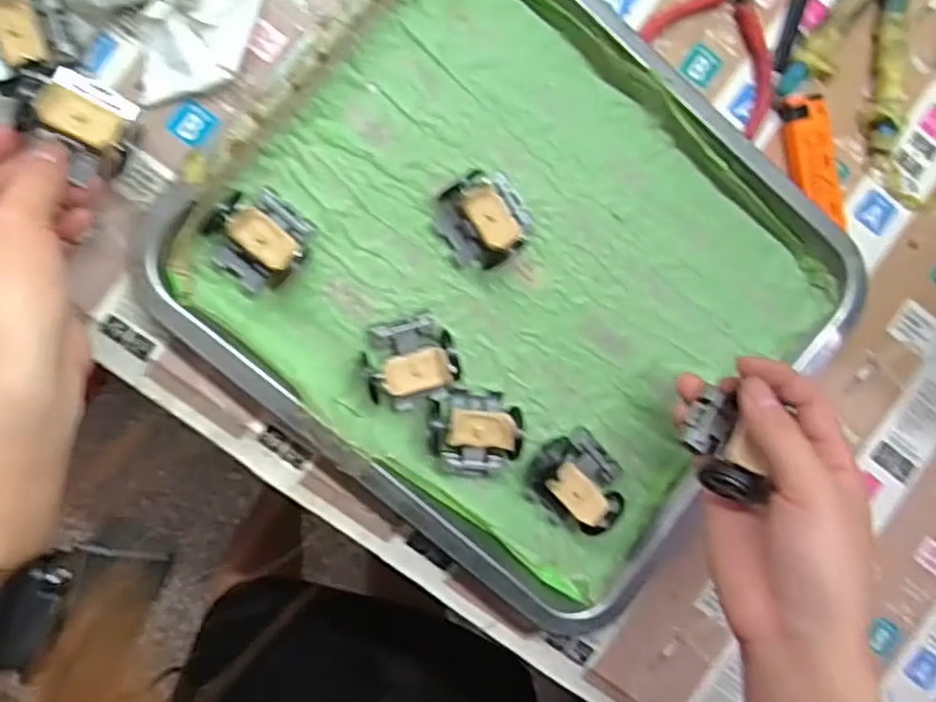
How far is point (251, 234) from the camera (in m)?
0.322
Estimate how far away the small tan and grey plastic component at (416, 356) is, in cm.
35.0
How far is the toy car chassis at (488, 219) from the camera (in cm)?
35.4
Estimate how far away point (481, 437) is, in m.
0.340
